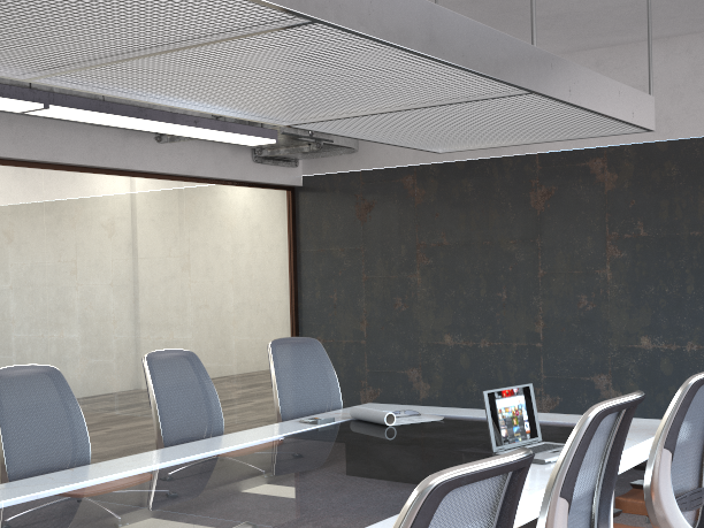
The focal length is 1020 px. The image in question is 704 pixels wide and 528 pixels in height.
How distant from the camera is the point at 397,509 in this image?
11.1 ft

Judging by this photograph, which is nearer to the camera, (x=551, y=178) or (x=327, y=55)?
(x=327, y=55)

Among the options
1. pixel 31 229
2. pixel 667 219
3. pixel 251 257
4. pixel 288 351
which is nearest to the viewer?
pixel 288 351

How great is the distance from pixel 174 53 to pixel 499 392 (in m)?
1.98

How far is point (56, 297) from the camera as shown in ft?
25.3

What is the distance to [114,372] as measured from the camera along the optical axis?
8.17m

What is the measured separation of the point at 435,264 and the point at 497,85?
5.11 m

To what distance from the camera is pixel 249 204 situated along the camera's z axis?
31.8 feet

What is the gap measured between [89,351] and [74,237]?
90 centimetres

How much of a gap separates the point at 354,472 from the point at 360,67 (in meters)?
1.58

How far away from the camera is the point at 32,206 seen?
7541 mm

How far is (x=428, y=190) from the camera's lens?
943cm

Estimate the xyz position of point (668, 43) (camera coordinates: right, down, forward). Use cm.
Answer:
(251, -175, 825)

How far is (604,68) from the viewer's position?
853cm

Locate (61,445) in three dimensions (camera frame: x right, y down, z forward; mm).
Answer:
(-1309, 819, 4533)

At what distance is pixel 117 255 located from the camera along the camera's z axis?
8.24 m

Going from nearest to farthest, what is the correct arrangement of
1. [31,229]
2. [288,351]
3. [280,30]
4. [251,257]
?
[280,30], [288,351], [31,229], [251,257]

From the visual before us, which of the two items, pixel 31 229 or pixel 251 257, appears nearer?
pixel 31 229

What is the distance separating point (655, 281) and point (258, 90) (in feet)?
16.4

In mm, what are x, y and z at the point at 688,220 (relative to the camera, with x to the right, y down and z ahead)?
(2657, -343, 8166)

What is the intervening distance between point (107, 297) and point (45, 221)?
2.78 feet

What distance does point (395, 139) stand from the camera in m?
5.97
